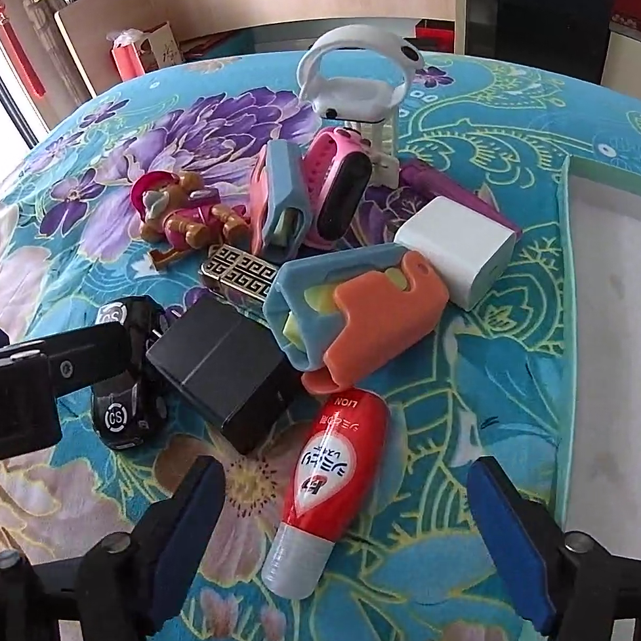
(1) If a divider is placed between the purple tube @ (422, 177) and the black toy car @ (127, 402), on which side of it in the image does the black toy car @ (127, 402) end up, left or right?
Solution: Left.
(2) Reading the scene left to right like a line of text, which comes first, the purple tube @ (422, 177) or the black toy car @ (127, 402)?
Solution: The black toy car.
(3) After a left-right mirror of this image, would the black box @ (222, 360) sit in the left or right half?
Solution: Right.
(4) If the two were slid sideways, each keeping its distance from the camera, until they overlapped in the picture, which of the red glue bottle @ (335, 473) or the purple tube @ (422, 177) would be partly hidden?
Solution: The purple tube.
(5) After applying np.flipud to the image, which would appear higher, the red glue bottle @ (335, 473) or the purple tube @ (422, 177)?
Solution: The red glue bottle.
